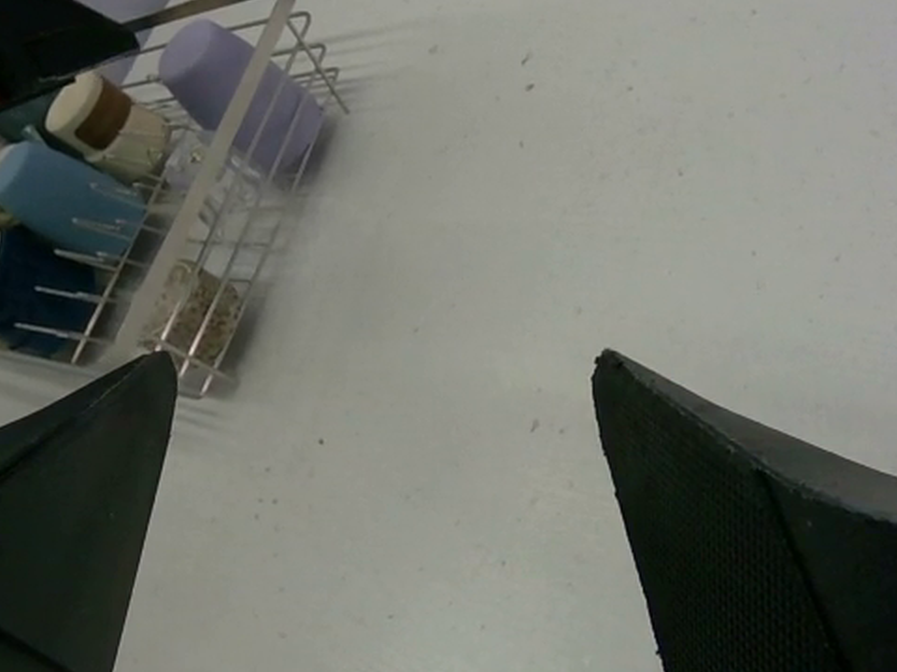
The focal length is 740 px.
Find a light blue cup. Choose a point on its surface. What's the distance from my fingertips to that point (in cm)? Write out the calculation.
Where the fingertips would meet: pixel (380, 350), depth: about 14.9 cm
Light blue cup: pixel (58, 195), depth: about 57.9 cm
Ahead = object depth - fingertip depth = 57.9 - 14.9 = 43.0 cm
Right of the fingertips: about -25.8 cm
Down from the fingertips: about -7.1 cm
Straight-line distance = sqrt(ahead^2 + right^2 + down^2) = sqrt(43.0^2 + (-25.8)^2 + (-7.1)^2) = 50.6 cm
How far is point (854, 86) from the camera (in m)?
0.363
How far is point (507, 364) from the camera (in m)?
0.398
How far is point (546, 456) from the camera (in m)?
0.361
